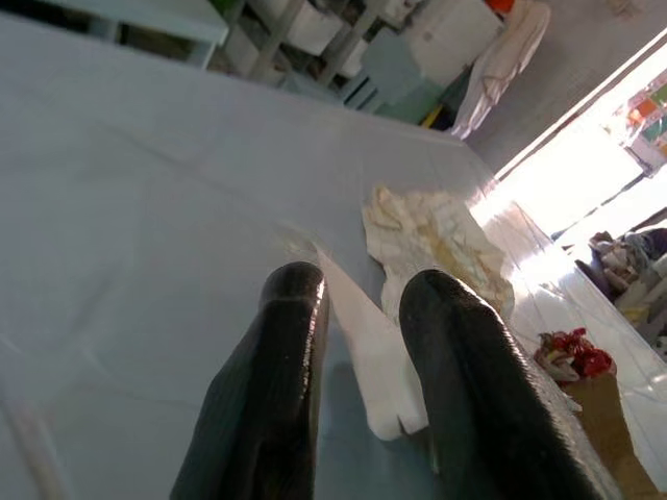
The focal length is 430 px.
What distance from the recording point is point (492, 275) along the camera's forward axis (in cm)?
27.5

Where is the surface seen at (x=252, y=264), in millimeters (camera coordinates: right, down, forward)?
(-39, 7, 197)

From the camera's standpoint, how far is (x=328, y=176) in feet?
1.011

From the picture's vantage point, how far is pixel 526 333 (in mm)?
364

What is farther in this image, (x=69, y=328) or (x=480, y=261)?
(x=480, y=261)

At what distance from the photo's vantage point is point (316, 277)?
0.320 feet

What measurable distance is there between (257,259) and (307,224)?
56mm

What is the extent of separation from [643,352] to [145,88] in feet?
2.282

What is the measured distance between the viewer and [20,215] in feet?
0.455

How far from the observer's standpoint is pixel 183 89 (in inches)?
10.03

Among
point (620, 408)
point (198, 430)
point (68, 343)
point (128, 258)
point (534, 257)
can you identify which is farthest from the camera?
point (534, 257)

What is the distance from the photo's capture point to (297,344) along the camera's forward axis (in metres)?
0.068

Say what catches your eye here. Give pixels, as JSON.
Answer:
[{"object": "white tissue", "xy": [375, 354]}]

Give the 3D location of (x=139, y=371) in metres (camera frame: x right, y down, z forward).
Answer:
(-0.062, 0.038, 0.132)

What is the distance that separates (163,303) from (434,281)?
0.340ft

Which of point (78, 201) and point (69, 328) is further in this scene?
point (78, 201)

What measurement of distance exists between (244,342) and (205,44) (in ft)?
3.883

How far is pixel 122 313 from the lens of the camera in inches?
5.52
